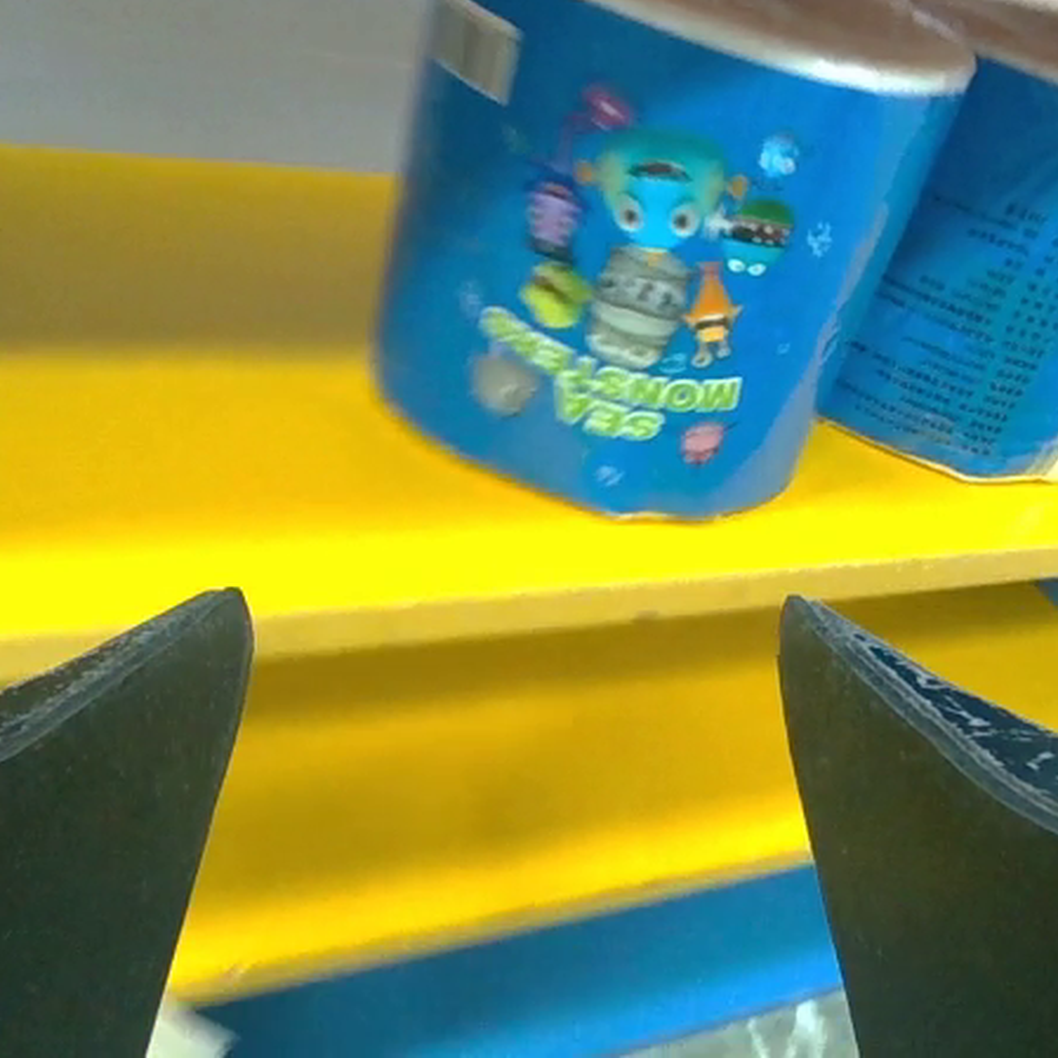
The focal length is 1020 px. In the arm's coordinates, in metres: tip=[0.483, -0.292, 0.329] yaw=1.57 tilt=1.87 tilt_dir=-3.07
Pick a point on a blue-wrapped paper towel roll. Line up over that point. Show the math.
Blue-wrapped paper towel roll: pixel (682, 126)
Where the gripper would land: (468, 769)
Offset right in the image ~ 0.016 m
Offset up in the image ~ 0.065 m
Image right, in the arm's axes = (cos(yaw), sin(yaw)) = (cos(1.57), sin(1.57)) = (0.001, 1.000)
Image up, in the arm's axes = (-sin(yaw), cos(yaw)) = (-1.000, 0.001)
Move = offset right * image right + offset up * image up = 0.016 * (0.001, 1.000) + 0.065 * (-1.000, 0.001) = (-0.065, 0.016) m
New position = tip + move = (0.483, -0.292) + (-0.065, 0.016) = (0.418, -0.276) m
Distance to move = sqrt((-0.065)**2 + 0.016**2) = 0.067 m
Lined up to begin with (within 0.02 m)? 0.067 >= 0.02, so no
